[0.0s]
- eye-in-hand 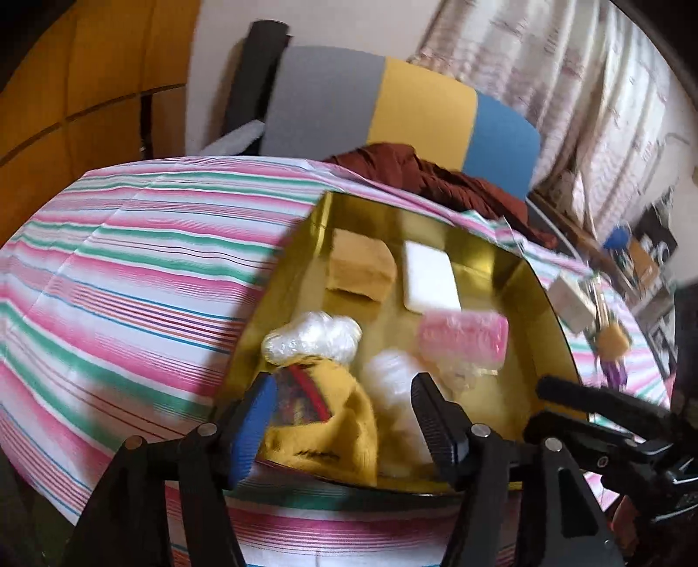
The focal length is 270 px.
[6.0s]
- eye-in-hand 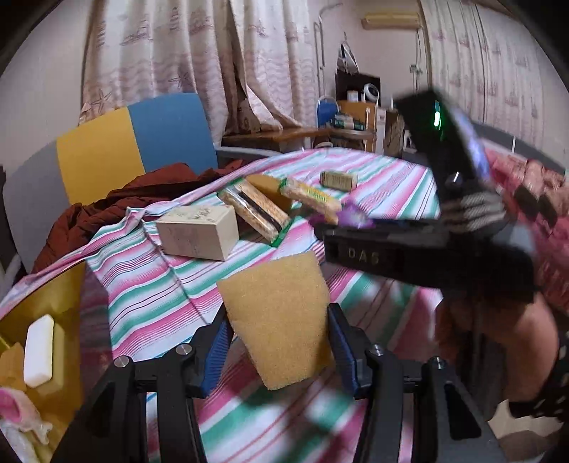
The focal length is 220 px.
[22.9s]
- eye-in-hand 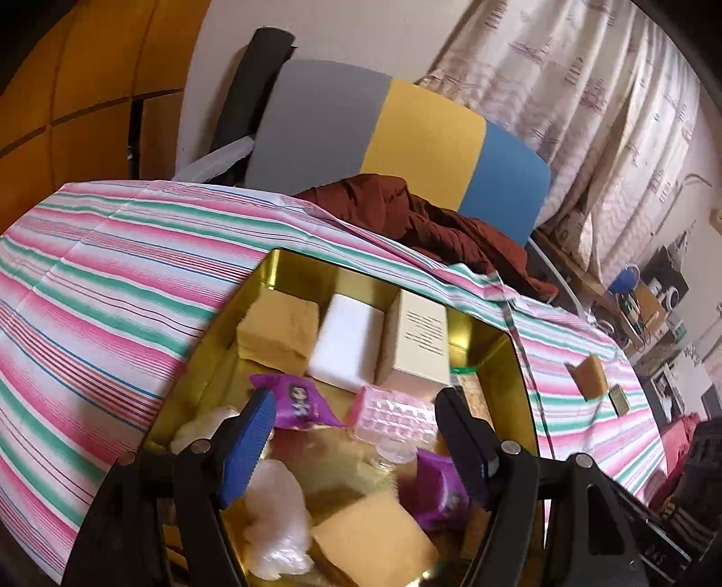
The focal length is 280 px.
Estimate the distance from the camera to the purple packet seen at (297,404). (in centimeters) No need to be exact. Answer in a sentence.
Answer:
Looking through the camera, the purple packet seen at (297,404) is about 17 centimeters away.
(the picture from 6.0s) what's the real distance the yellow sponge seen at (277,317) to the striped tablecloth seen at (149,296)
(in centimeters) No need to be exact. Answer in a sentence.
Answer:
The real-world distance between the yellow sponge seen at (277,317) and the striped tablecloth seen at (149,296) is approximately 18 centimeters.
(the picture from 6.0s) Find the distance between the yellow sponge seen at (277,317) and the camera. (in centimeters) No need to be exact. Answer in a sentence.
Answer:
Measured from the camera, the yellow sponge seen at (277,317) is 10 centimeters away.
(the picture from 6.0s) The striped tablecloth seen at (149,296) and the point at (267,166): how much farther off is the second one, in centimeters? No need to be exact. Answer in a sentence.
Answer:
The additional distance from the camera to the point at (267,166), beyond the striped tablecloth seen at (149,296), is 34 centimeters.
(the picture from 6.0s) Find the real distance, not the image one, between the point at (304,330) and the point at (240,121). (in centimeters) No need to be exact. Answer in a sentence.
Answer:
Going straight from the point at (304,330) to the point at (240,121) covers 140 centimeters.
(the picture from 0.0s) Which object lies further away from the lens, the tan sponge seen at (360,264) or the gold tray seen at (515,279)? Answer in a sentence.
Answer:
Of the tan sponge seen at (360,264) and the gold tray seen at (515,279), the more remote from the camera is the gold tray.
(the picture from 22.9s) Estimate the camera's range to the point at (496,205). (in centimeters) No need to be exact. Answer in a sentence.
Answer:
The point at (496,205) lies at roughly 89 centimeters from the camera.
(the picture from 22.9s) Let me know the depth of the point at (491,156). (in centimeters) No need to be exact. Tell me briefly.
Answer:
The point at (491,156) is at a depth of 79 centimeters.
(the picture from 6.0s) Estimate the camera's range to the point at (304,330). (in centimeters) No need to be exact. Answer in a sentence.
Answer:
The camera is separated from the point at (304,330) by 10 centimeters.
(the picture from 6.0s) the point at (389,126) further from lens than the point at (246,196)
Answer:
yes
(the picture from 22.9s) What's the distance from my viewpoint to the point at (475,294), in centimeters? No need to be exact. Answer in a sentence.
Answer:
The point at (475,294) lies at roughly 42 centimeters from the camera.
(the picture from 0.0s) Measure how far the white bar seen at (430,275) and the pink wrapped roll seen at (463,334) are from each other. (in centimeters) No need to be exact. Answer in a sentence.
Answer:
The straight-line distance between the white bar seen at (430,275) and the pink wrapped roll seen at (463,334) is 11 centimeters.
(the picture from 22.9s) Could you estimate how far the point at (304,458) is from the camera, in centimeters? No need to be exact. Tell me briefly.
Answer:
The point at (304,458) sits 18 centimeters from the camera.
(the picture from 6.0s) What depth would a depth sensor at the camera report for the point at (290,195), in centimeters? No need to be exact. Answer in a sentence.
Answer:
The point at (290,195) has a depth from the camera of 30 centimeters.
